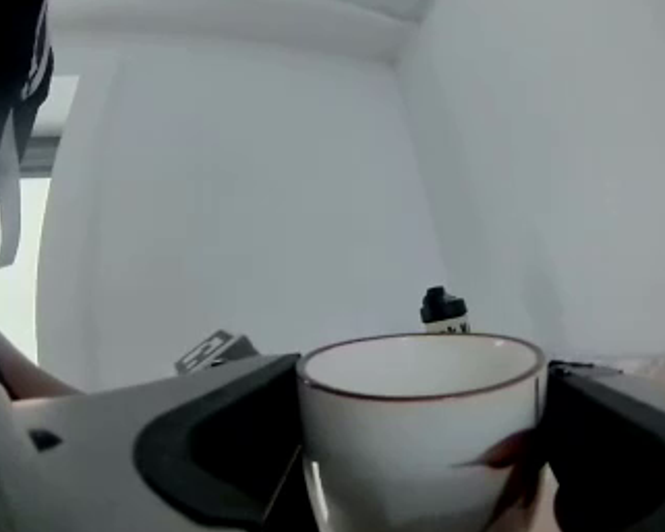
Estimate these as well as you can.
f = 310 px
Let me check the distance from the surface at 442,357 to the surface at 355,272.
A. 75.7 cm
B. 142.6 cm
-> A
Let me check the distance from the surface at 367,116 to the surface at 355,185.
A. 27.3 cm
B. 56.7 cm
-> A
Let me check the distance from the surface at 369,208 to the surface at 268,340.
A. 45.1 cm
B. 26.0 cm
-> A
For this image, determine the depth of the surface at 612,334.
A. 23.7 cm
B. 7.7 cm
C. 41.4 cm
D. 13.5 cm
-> C
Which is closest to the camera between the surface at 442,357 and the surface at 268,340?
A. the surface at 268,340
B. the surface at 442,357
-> B
